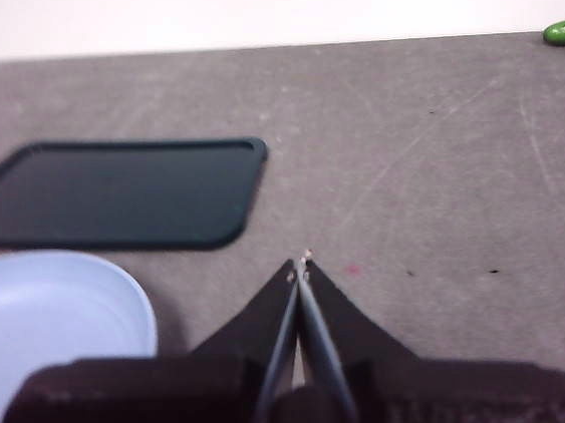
Looking through the wrist camera, the vertical separation between the gripper's forward line and the plate @ (51, 326) is 114 mm down.
To grasp the plate @ (51, 326), the jaws have to slide left.
Looking through the camera, the plate @ (51, 326) is about 284 mm away.
